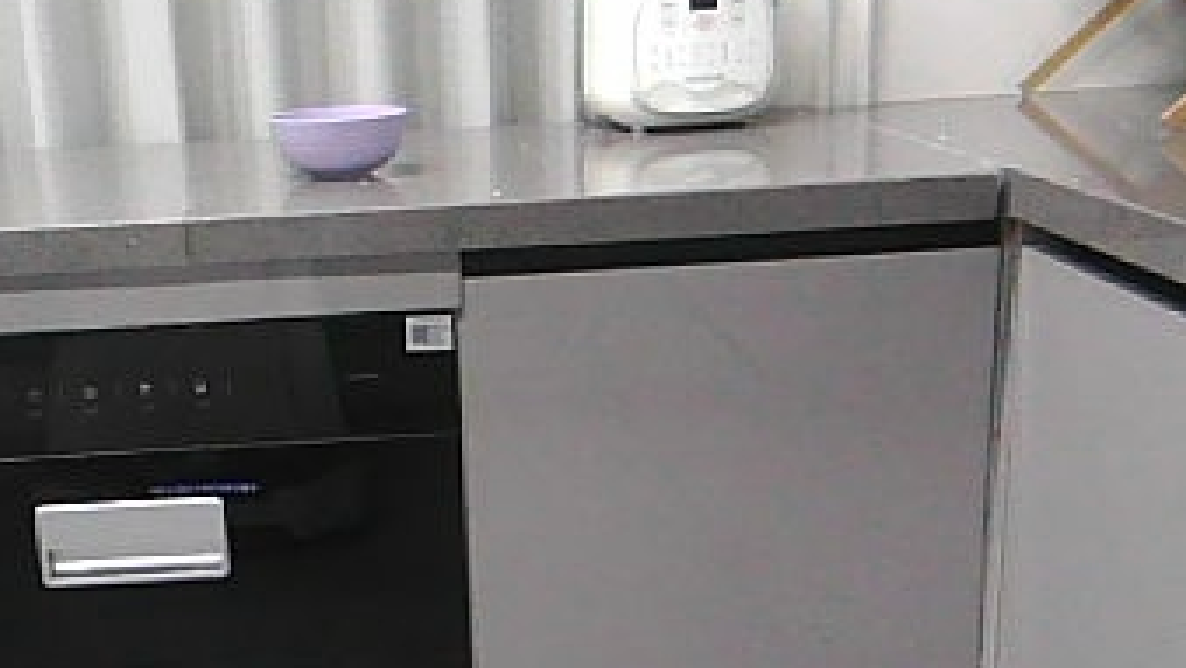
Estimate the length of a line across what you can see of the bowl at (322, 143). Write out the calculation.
Actual span: about 11.2 cm
Endpoints: (278, 143), (400, 143)
Span in the image = 400 - 278 = 122 px
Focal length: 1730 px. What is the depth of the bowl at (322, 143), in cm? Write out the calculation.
Depth = focal length * actual span / span in the image = 1730 * 11.2 / 122 = 158.8 cm
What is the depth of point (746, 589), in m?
1.55
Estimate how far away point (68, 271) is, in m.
1.42
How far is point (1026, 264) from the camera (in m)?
1.43
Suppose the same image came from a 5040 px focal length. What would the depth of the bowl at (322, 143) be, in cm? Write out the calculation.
Depth = focal length * actual span / span in the image = 5040 * 11.2 / 122 = 462.7 cm
